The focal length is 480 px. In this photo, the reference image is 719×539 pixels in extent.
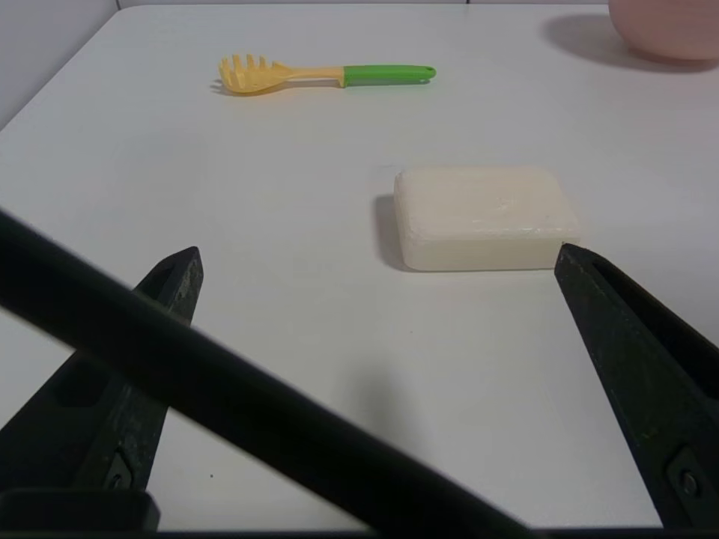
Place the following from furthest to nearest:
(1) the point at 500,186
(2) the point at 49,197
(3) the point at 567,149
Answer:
(3) the point at 567,149, (2) the point at 49,197, (1) the point at 500,186

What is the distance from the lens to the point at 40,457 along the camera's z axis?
6.3cm

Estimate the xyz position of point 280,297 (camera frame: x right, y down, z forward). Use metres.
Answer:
(-0.038, 0.013, 0.230)

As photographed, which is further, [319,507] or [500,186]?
[500,186]

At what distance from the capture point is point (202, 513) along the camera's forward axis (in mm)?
159

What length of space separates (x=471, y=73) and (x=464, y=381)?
310 millimetres

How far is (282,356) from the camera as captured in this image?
20.6 cm

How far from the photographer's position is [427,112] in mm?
366

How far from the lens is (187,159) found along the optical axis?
31.4 cm

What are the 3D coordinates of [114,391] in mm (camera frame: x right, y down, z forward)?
(-38, 19, 73)

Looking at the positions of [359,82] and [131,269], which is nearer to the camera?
[131,269]

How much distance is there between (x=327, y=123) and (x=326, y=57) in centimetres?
12.6

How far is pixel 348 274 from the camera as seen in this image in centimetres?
24.3

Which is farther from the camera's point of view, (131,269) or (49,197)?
(49,197)

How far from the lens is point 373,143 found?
0.332 meters

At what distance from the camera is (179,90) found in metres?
0.386

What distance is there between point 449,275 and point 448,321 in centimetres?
3.0

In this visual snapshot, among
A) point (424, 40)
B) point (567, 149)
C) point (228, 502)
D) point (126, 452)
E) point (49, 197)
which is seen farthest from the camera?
point (424, 40)

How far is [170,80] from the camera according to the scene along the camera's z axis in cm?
40.0

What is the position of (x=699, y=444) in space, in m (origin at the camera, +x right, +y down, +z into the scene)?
(0.052, 0.027, 0.075)

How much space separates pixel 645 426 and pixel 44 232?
11.40 inches

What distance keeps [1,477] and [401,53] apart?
45.9cm

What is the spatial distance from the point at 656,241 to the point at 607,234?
25mm
